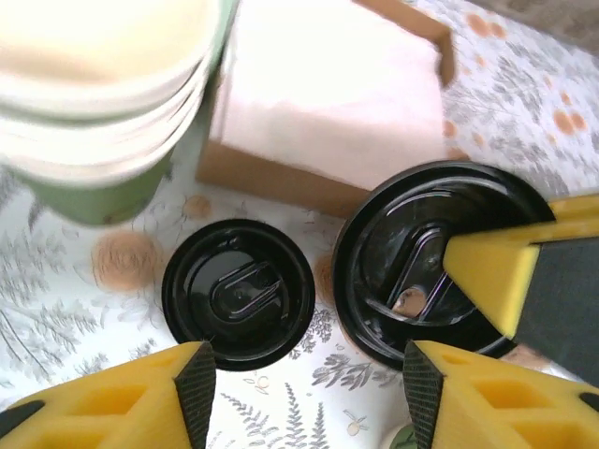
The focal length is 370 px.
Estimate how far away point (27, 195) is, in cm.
21.6
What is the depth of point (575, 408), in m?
0.060
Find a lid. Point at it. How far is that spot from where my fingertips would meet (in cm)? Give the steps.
Where the fingertips would meet: pixel (309, 358), depth ≈ 9.4 cm
Lid: pixel (238, 285), depth ≈ 23.2 cm
Forward = object depth - fingertip depth = 23.2 - 9.4 = 13.8 cm
Right of the fingertips ≈ -4.3 cm
Down from the fingertips ≈ 0.4 cm
Straight-line distance = √(forward² + right² + down²) = √(13.8² + (-4.3)² + 0.4²) = 14.5 cm
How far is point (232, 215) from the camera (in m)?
0.265
